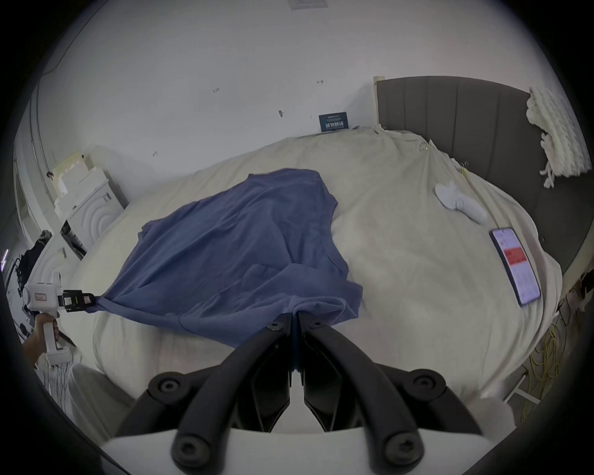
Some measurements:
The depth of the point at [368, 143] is 57.7cm.
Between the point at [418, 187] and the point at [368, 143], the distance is 35.6cm.
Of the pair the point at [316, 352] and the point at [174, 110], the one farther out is the point at [174, 110].
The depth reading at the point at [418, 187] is 32.2cm.
